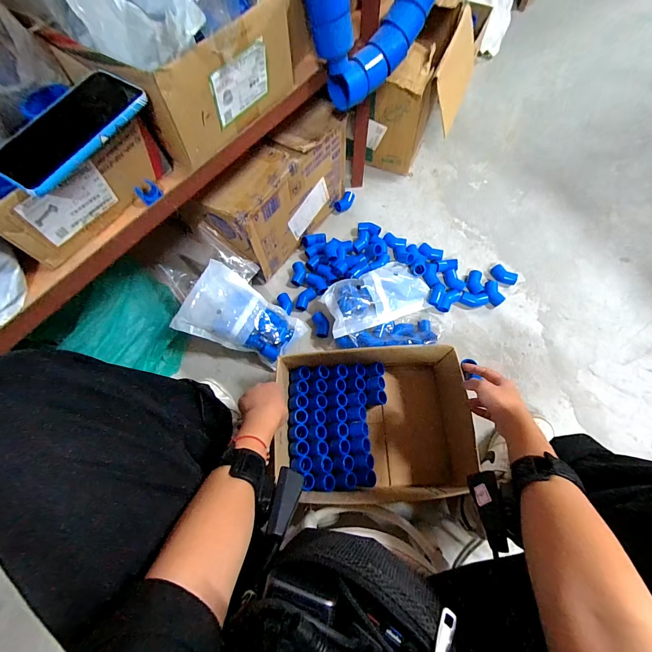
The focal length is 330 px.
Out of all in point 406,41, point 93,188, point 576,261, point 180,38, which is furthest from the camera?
point 576,261

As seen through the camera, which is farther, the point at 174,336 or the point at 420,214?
the point at 420,214

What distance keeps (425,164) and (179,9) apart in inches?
26.75

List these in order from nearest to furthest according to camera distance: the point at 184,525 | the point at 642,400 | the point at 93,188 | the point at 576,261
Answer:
1. the point at 184,525
2. the point at 93,188
3. the point at 642,400
4. the point at 576,261

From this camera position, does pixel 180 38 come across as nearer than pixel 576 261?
Yes

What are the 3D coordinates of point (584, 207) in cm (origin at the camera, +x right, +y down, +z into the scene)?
(61.4, -28.2, 77.8)

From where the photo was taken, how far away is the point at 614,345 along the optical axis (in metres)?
0.66

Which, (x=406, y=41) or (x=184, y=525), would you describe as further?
(x=406, y=41)

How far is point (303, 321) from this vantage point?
0.72 metres

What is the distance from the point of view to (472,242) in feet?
2.52

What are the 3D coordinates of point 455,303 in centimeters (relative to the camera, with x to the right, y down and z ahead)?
(28.1, -4.8, 71.0)

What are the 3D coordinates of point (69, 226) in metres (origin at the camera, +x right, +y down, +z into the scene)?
(-0.300, -0.116, 0.383)

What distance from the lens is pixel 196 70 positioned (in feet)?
1.17

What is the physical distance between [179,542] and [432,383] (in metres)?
0.50

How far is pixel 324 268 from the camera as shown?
0.74 meters

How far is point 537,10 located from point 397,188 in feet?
2.68

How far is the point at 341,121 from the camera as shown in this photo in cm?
62.7

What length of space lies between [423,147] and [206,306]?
27.53 inches

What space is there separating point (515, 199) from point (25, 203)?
91.6cm

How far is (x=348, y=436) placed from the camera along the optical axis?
0.58 metres

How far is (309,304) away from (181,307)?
257mm

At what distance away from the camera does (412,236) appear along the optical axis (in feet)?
2.57

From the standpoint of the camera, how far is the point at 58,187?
340 millimetres
